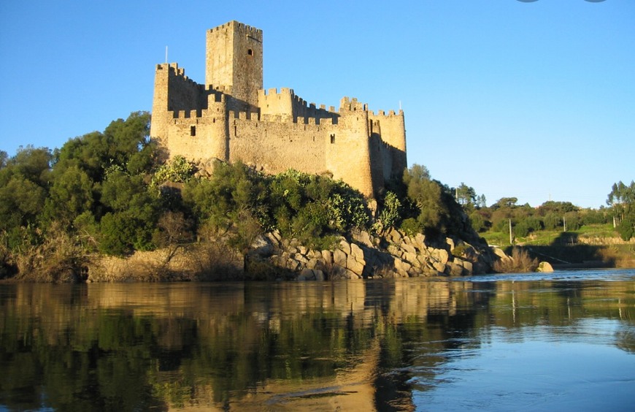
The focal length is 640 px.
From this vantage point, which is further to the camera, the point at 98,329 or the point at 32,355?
the point at 98,329

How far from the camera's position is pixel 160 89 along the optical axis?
1606 inches

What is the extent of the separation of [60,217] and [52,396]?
31349 millimetres

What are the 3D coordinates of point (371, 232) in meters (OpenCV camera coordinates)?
(3.40, 1.69, 40.78)

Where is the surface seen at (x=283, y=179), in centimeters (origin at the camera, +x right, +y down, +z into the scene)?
(-212, -166, 4012)

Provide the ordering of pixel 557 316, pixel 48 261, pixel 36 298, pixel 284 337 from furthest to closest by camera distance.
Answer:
pixel 48 261 > pixel 36 298 > pixel 557 316 > pixel 284 337

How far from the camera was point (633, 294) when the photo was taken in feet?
65.1

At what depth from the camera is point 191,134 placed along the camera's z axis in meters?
40.7

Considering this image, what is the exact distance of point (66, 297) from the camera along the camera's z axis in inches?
816

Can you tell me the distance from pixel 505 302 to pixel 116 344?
1126 centimetres

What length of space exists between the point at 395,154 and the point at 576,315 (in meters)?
36.0

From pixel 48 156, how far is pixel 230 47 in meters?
14.9

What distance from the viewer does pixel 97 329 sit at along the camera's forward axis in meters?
12.0

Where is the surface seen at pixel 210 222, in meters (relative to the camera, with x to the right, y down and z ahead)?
(-6.04, 0.93, 36.34)

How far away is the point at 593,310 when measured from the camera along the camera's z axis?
15.0 m

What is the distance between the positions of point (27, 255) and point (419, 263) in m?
22.5

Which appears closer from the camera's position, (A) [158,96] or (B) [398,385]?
(B) [398,385]

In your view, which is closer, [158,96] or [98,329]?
[98,329]

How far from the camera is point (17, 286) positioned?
91.2 ft

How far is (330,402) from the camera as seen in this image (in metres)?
6.59

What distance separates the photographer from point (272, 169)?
42.0m

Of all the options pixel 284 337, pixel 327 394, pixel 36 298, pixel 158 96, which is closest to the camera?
pixel 327 394

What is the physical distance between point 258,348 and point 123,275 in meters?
26.0
